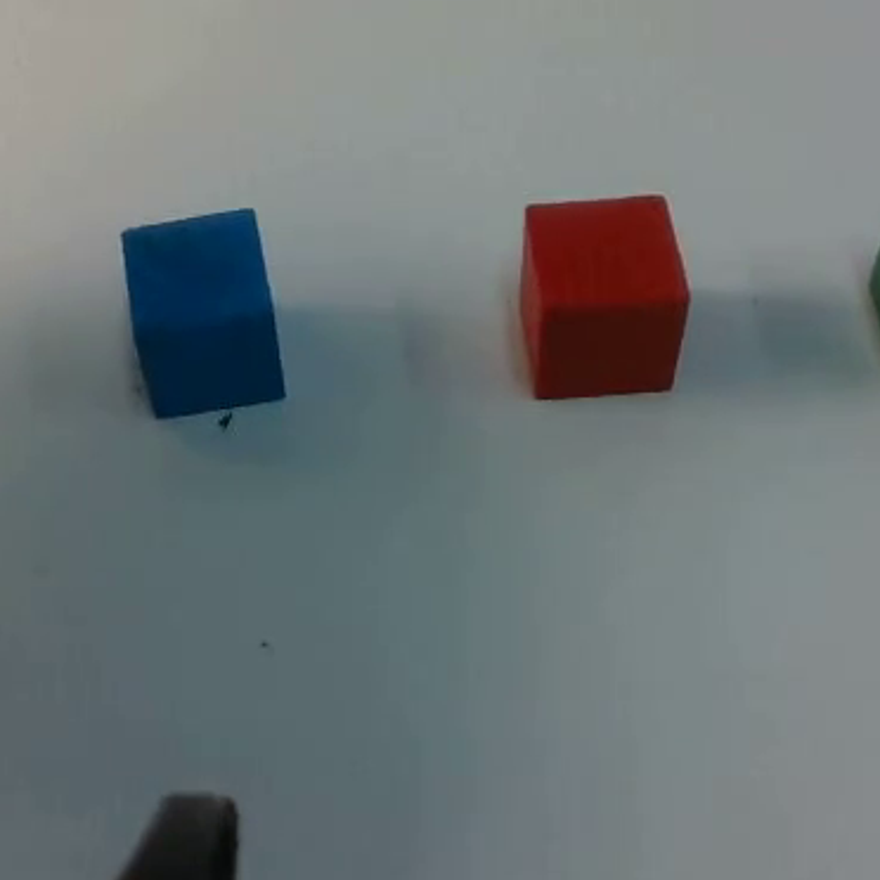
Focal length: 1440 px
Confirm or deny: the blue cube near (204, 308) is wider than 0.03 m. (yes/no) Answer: yes
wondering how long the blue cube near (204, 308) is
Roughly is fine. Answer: 0.07 m
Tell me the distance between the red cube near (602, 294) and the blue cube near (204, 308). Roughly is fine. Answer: 0.13 m
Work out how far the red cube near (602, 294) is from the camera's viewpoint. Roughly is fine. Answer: 0.47 m
